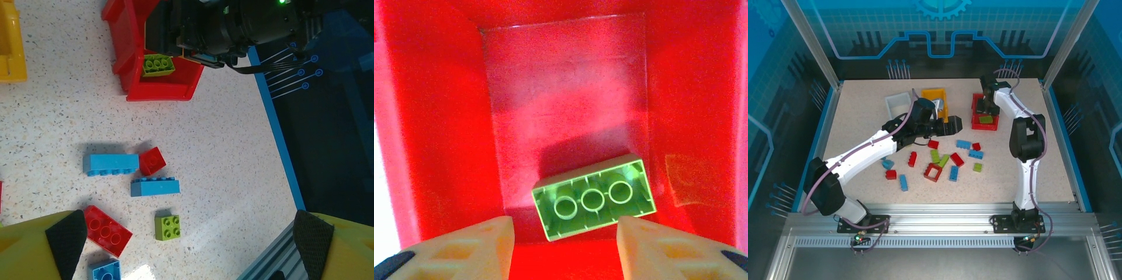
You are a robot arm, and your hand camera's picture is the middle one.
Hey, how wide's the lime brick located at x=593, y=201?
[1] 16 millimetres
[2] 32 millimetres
2

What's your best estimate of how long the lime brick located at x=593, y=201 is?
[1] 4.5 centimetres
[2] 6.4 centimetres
2

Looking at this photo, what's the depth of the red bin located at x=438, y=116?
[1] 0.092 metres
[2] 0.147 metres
1

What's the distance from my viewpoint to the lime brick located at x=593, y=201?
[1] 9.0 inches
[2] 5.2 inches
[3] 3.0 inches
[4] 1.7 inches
2

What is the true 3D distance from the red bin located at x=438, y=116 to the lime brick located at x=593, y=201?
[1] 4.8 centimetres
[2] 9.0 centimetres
2

